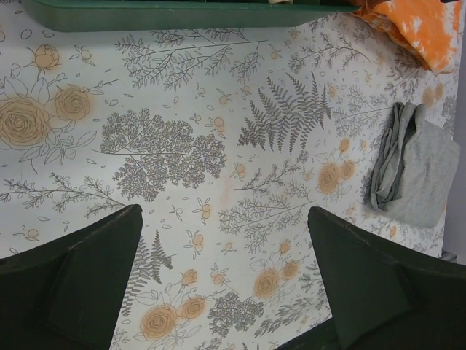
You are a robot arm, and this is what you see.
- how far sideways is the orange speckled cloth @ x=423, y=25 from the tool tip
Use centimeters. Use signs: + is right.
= 27.1
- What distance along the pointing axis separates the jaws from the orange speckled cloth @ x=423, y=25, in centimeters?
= 33.2
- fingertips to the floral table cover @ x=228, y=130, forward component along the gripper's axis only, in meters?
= 0.164
